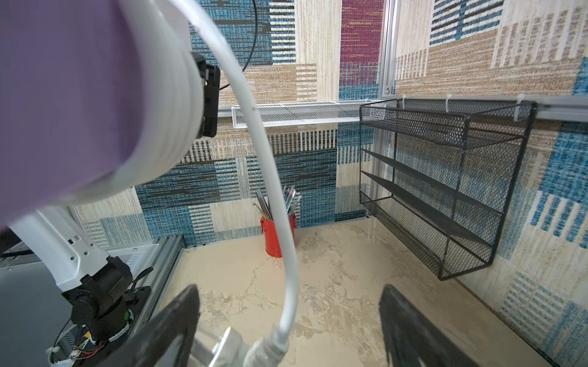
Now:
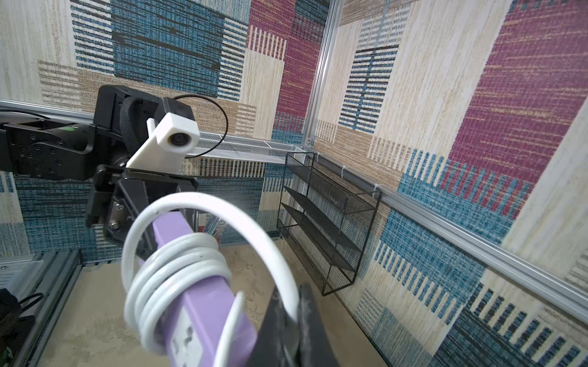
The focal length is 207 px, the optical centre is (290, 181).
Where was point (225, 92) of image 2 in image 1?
[280, 55]
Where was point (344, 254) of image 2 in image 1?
[467, 224]
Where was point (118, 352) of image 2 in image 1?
[208, 325]
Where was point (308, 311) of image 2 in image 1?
on the gripper
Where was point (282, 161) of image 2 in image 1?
[356, 119]
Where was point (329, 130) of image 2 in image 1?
[417, 61]
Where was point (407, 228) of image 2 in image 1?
out of view
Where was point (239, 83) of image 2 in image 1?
[293, 41]
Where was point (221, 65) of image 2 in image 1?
[272, 25]
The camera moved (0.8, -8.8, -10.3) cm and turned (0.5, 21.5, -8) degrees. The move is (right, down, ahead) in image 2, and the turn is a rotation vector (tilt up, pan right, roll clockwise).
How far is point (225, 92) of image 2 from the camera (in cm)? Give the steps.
Match in image 1: (280, 55)
Lens distortion: small, but non-square pixels can throw off triangulation
Estimated depth ≈ 67.1 cm
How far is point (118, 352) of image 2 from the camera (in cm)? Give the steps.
Match in image 1: (208, 325)
Lens distortion: small, but non-square pixels can throw off triangulation
Estimated depth ≈ 43.9 cm
